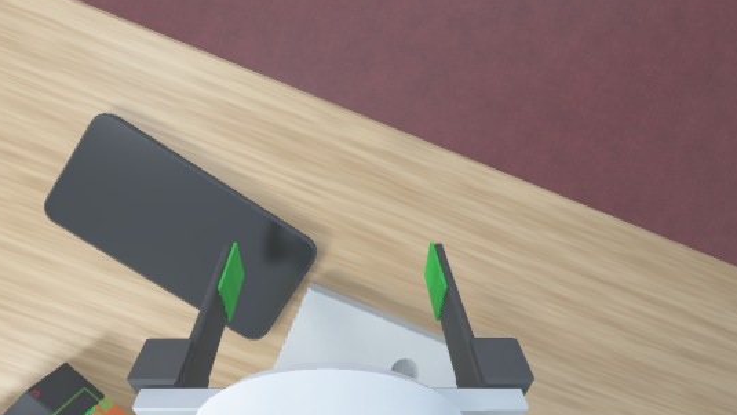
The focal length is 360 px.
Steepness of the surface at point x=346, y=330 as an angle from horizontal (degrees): 0 degrees
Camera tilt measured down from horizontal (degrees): 82 degrees
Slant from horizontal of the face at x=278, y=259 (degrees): 0 degrees
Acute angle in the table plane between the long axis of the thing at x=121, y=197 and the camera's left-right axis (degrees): 34 degrees
